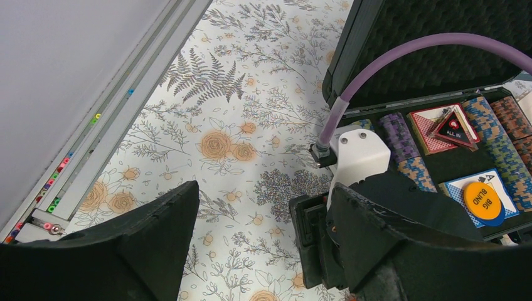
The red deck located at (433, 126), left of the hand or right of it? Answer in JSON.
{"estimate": "right"}
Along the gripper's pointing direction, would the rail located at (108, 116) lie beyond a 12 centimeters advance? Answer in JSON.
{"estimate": true}
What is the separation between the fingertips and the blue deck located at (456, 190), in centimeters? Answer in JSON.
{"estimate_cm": 32.4}
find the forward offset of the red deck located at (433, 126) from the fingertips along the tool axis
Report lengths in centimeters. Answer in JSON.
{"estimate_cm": 19.6}
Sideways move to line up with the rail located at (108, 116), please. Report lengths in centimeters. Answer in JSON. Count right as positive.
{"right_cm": -23.7}
